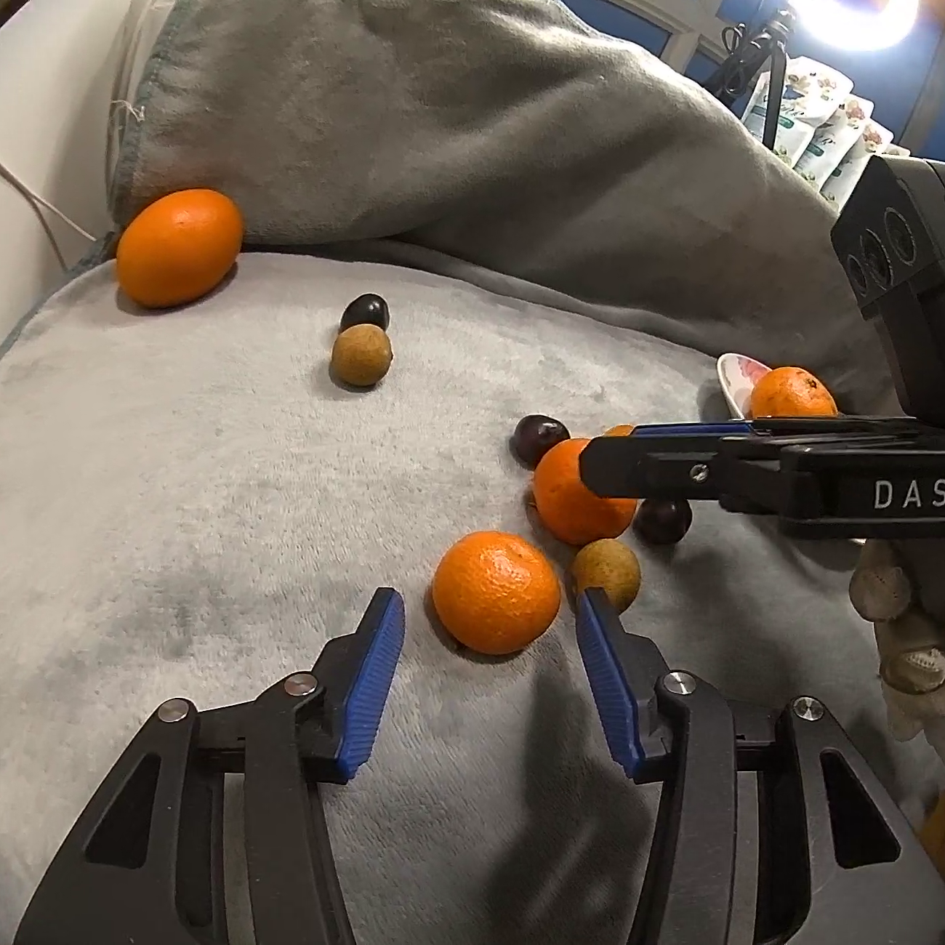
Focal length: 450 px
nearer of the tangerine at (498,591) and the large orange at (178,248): tangerine
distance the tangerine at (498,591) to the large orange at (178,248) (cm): 21.4
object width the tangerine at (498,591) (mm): 36
